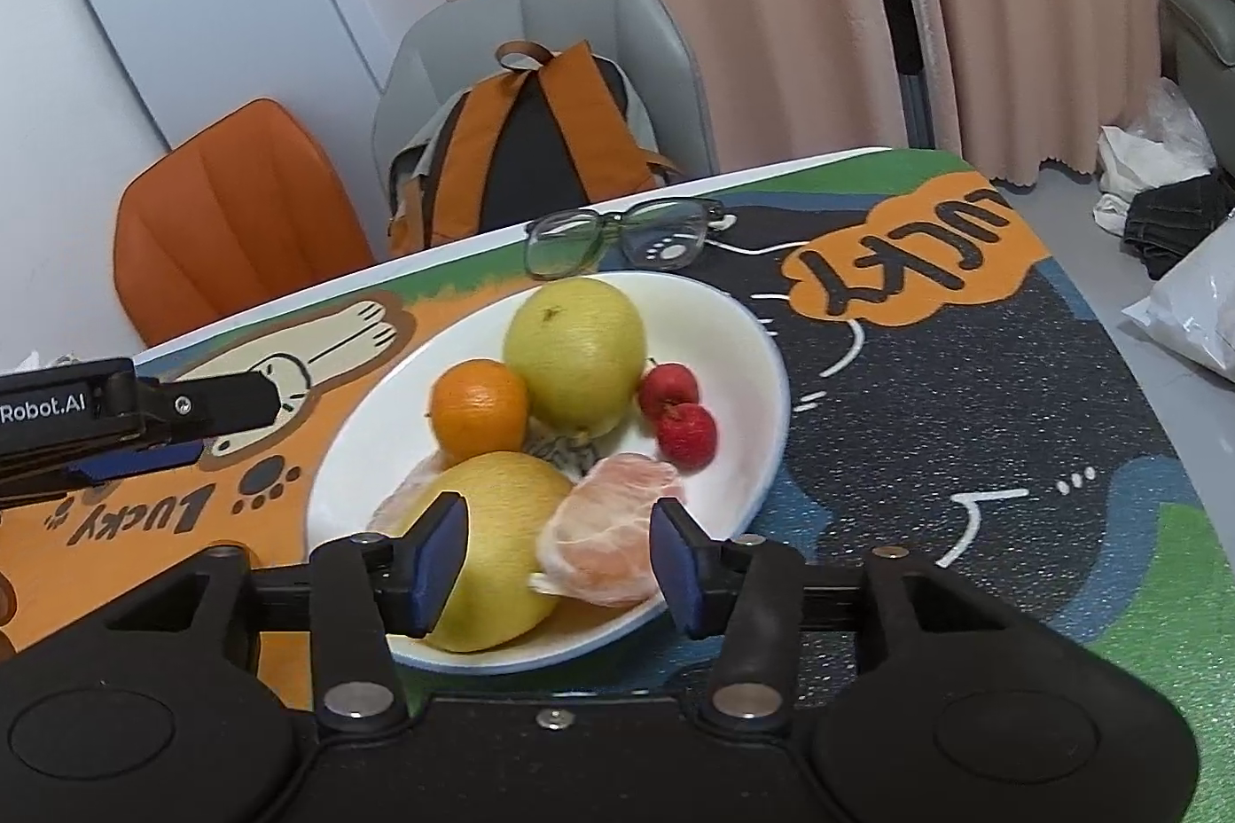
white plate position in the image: (x=758, y=333)
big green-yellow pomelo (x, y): (x=576, y=354)
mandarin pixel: (x=478, y=410)
